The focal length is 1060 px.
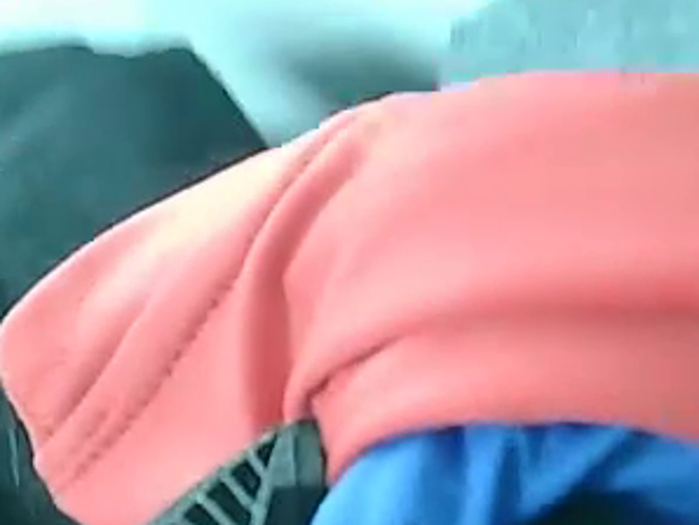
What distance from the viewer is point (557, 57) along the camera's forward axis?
1.689ft

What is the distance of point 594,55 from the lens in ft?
1.623

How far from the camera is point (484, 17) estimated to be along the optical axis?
0.573 meters

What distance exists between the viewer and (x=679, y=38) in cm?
45.8
